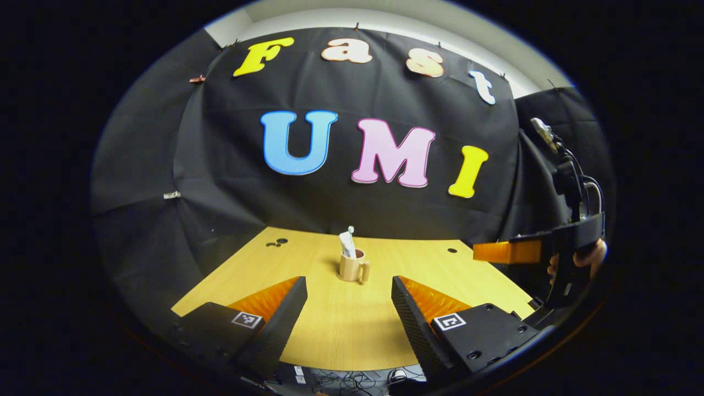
the cup seen at (351, 267) depth (from camera) = 50.9cm
viewer distance to the toothpaste seen at (346, 243) = 50.6cm
measured depth of the surface at (379, 135) = 69.7cm
proximity winner the surface at (424, 148) vs the surface at (256, 275) = The surface at (256, 275)
the surface at (474, 113) depth value = 63.4cm
